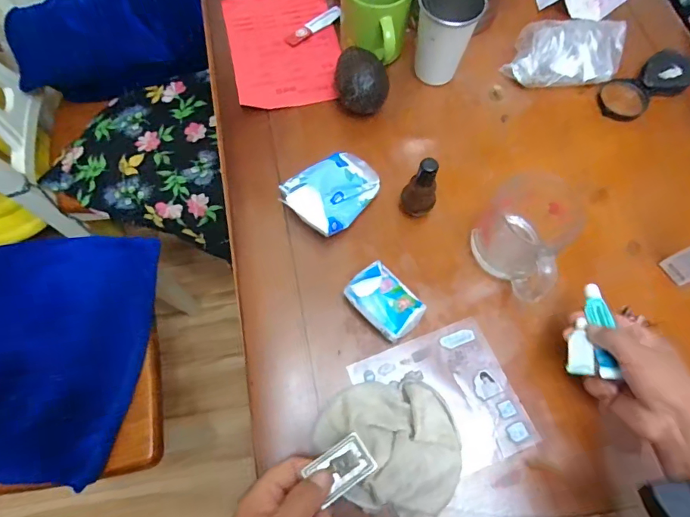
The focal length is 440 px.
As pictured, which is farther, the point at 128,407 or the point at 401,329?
the point at 128,407

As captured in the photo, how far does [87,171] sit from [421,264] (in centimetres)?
75.2

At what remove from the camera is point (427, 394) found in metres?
0.431

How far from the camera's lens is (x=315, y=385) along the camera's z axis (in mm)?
453

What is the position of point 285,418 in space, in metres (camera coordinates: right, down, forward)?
(-0.060, 0.161, 0.441)

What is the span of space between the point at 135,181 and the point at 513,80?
713 millimetres

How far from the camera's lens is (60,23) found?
2.935ft

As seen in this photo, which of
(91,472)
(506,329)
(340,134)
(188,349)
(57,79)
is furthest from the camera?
(188,349)

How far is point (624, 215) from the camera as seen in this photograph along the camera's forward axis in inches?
20.96

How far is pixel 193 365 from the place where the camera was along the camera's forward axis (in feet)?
3.829

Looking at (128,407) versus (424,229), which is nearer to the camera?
(424,229)

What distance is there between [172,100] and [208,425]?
0.825 m

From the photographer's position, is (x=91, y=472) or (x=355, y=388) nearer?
(x=355, y=388)

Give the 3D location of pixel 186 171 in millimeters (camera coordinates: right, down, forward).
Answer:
(-321, -175, 889)

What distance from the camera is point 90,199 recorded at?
0.889m

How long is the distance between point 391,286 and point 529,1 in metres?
0.521

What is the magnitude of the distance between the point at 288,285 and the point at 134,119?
2.170 ft

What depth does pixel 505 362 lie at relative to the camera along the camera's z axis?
0.461m

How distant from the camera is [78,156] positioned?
0.900 m

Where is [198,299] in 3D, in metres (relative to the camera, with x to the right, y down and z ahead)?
(-0.393, 0.111, 1.178)

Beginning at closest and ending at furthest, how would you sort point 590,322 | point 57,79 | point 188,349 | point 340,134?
1. point 590,322
2. point 340,134
3. point 57,79
4. point 188,349

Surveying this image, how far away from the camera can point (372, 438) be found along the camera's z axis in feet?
1.283

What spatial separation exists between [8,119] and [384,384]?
899mm
